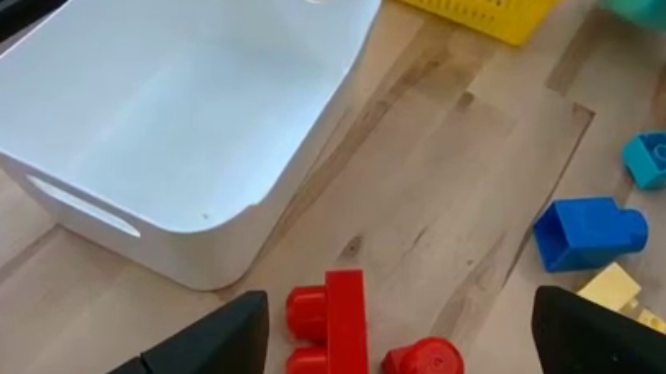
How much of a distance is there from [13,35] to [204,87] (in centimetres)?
14.3

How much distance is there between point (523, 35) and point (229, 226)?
0.284 metres

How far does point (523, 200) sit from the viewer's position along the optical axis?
0.332m

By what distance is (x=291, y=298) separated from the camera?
0.852 feet

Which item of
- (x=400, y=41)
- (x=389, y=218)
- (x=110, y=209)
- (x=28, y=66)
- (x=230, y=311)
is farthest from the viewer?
(x=400, y=41)

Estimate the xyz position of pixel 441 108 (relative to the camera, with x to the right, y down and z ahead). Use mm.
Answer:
(76, -54, 370)

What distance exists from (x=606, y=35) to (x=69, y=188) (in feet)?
1.362

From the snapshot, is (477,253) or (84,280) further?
(477,253)

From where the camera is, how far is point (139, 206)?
0.304 m

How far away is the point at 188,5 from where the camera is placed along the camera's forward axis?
1.175ft

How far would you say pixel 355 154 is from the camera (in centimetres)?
34.2

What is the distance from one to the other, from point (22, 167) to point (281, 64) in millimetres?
188

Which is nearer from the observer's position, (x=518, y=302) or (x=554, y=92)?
(x=518, y=302)

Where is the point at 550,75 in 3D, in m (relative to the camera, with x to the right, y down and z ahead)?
(0.166, -0.084, 0.399)

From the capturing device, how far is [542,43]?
0.419 m

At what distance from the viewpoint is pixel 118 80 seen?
329mm

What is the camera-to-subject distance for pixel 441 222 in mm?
318

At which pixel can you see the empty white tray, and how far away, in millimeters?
(154, 98), 349 millimeters
